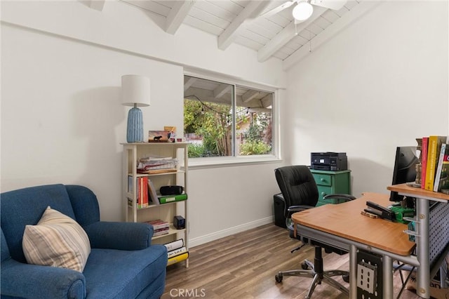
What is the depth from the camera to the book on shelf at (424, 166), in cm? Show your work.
Opposite edges: (425, 137), (422, 188)
Actual size across the view ≈ 26.2 cm
Size in the image = sqrt((425 - 422)^2 + (188 - 137)^2) = 51 px
Focal length ≈ 240 px
Distance from the camera = focal length * actual size / size in the image = 240 * 26.2 / 51 = 123.3 cm
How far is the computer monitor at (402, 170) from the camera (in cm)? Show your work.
Opposite edges: (408, 146), (400, 201)
Actual size across the view ≈ 36.4 cm
Size in the image = sqrt((408 - 400)^2 + (201 - 146)^2) = 56 px
Distance from the camera = focal length * actual size / size in the image = 240 * 36.4 / 56 = 156.0 cm
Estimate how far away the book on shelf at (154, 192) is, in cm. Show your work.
Opposite edges: (148, 179), (156, 205)
Actual size across the view ≈ 26.0 cm
Size in the image = sqrt((156 - 148)^2 + (205 - 179)^2) = 27 px
Distance from the camera = focal length * actual size / size in the image = 240 * 26.0 / 27 = 231.1 cm
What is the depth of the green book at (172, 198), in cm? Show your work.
Opposite edges: (158, 200), (187, 197)
Actual size across the view ≈ 28.9 cm
Size in the image = sqrt((187 - 158)^2 + (200 - 197)^2) = 29 px
Distance from the camera = focal length * actual size / size in the image = 240 * 28.9 / 29 = 239.2 cm
